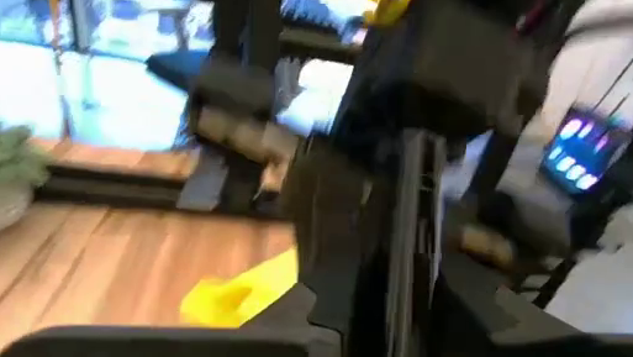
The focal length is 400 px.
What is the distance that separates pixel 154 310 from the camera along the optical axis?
467 mm

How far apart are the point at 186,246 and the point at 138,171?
0.196 meters

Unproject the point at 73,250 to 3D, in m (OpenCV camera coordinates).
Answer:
(-0.306, 0.091, 0.529)

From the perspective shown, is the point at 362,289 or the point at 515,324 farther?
the point at 362,289

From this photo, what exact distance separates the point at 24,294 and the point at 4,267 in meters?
0.055

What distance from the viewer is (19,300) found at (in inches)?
17.71

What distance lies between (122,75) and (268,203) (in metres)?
2.766

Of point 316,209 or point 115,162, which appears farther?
point 115,162

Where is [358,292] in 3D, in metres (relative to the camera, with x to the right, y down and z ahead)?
(0.008, 0.023, 0.078)

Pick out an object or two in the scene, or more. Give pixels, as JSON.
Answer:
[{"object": "thin black phone", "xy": [404, 253]}]

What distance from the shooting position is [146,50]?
9.639ft

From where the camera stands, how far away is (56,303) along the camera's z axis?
0.456 meters

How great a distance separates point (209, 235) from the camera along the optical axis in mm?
599

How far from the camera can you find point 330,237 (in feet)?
0.599

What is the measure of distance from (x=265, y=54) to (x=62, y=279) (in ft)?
1.158

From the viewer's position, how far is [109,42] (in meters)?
2.927

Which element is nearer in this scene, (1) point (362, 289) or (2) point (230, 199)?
(1) point (362, 289)

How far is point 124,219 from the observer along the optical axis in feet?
1.968
